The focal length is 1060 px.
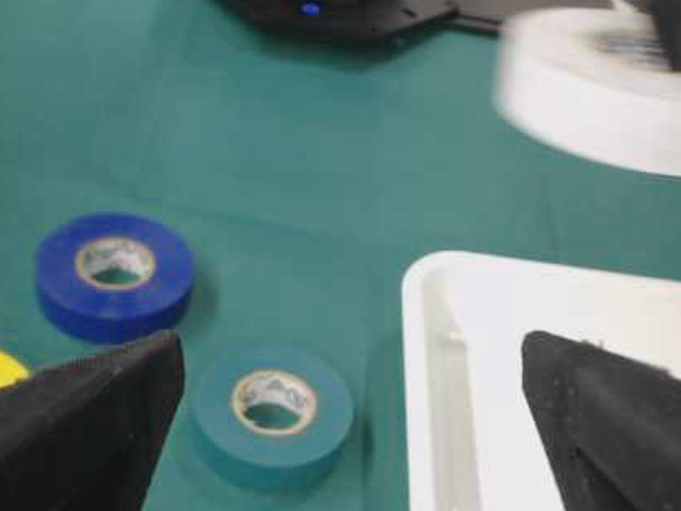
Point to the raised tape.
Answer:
(647, 92)

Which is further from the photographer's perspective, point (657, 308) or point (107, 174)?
point (107, 174)

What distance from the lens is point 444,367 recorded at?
20.28 inches

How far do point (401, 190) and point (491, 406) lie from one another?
158 mm

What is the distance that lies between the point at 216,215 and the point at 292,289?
0.208ft

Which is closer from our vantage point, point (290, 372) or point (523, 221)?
point (290, 372)

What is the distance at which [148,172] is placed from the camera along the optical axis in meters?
0.580

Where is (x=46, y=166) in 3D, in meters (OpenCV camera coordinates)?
(-0.155, -0.047, 0.570)

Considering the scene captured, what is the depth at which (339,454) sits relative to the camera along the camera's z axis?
1.509 ft

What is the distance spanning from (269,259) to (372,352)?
77mm

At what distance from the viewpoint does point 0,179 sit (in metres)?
0.557

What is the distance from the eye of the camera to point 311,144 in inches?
24.59

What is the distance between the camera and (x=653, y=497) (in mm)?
104

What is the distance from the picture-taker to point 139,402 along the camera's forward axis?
0.134 meters

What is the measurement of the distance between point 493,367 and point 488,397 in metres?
0.020

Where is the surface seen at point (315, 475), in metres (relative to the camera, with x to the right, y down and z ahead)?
(-0.011, 0.094, 0.448)

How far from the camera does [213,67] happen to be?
66.3 centimetres

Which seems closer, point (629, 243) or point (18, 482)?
point (18, 482)
